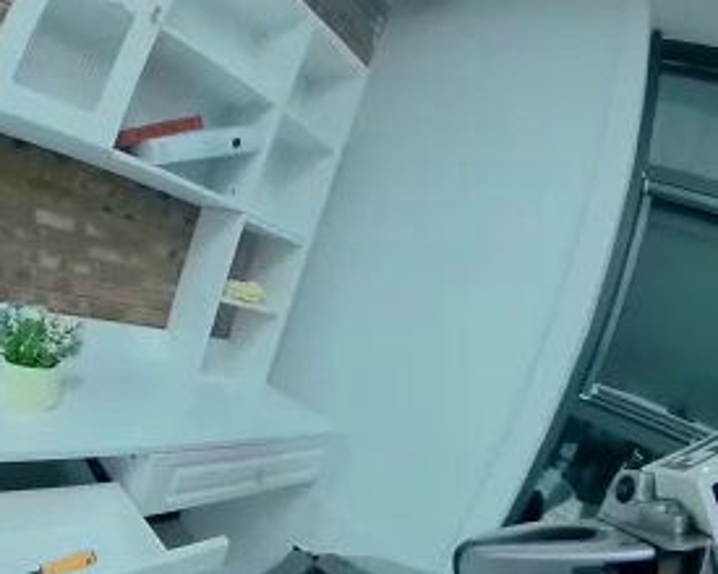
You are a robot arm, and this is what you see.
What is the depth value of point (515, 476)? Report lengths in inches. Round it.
approximately 43 inches
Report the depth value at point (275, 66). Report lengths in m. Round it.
approximately 1.15 metres
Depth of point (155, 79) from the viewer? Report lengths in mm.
approximately 1004 millimetres
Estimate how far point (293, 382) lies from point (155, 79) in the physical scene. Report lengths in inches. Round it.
approximately 45 inches
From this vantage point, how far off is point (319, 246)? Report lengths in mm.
approximately 1609 millimetres
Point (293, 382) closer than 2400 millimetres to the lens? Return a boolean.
true
